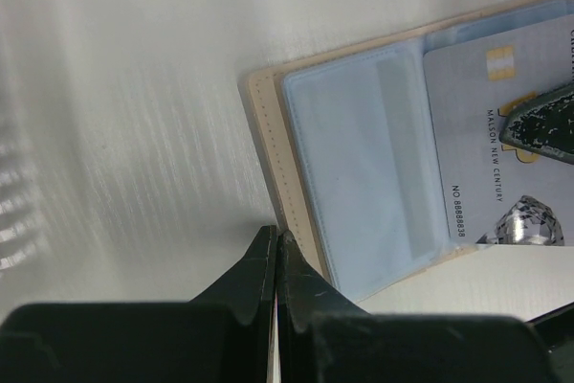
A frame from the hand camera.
**teleop check: sideways distance from claw to the card holder located at 358,108? Roughly is fine.**
32 mm to the right

**How far does the arm still need to advance before the fingertips are even with the card holder located at 358,108? Roughly is fine.**
37 mm

